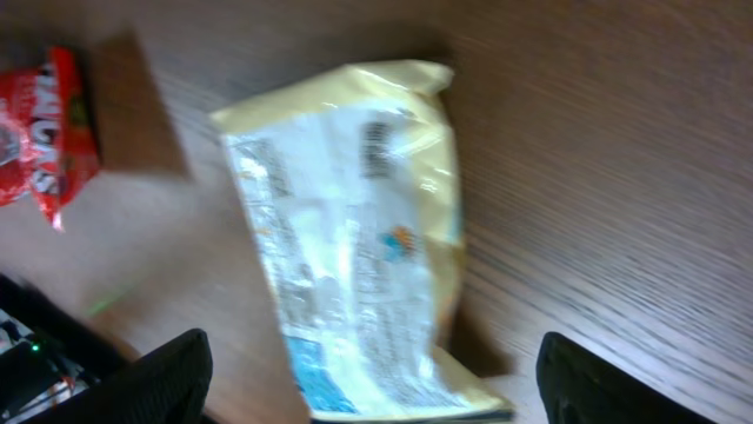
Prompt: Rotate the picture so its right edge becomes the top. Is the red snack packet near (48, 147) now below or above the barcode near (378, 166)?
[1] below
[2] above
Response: 1

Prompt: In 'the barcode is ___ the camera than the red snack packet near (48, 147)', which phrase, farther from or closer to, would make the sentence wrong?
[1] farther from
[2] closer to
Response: 1

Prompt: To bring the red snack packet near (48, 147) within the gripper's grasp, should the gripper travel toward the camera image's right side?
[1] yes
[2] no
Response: 2

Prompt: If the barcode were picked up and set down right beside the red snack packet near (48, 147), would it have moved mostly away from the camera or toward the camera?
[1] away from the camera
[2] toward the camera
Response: 1

